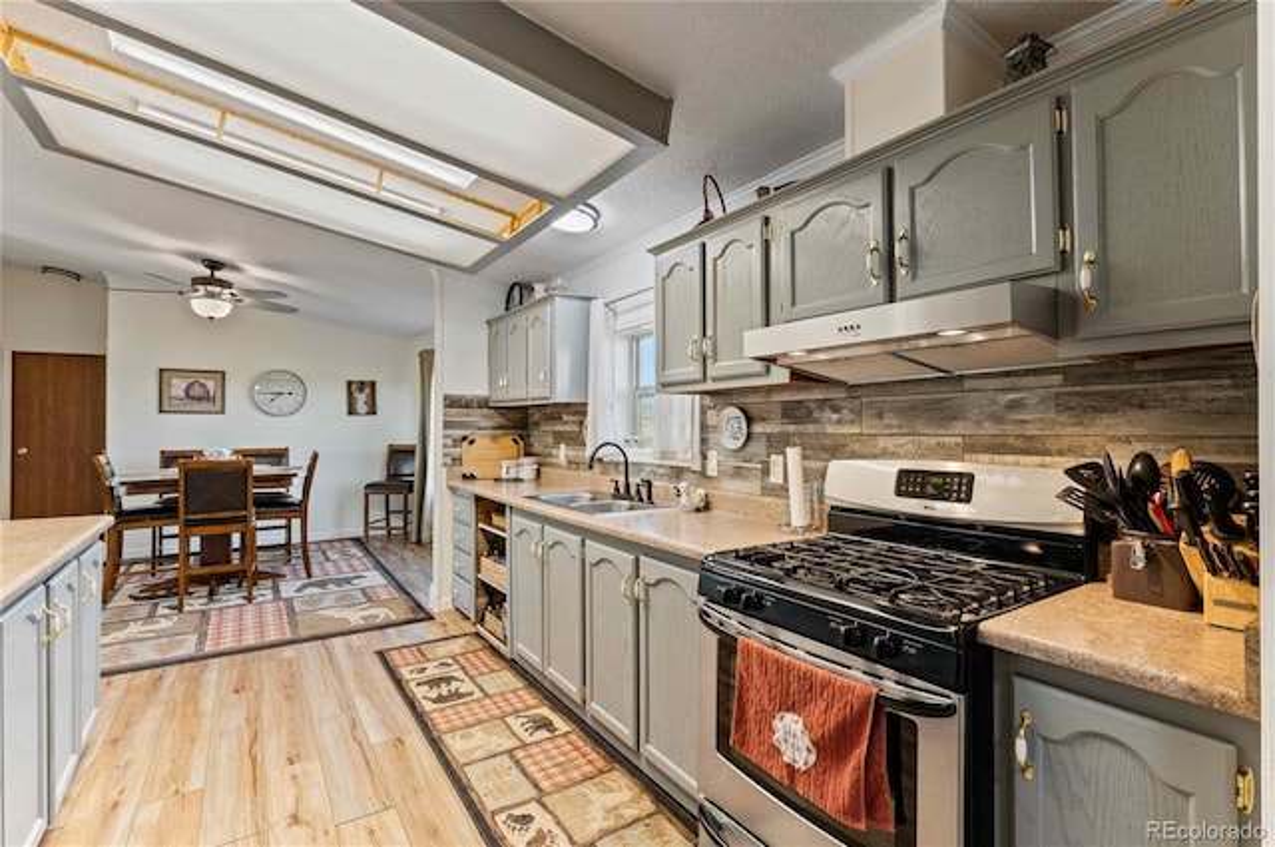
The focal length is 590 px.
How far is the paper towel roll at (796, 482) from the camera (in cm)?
210.8
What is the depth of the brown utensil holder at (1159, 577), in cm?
116.0
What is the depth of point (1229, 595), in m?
1.01
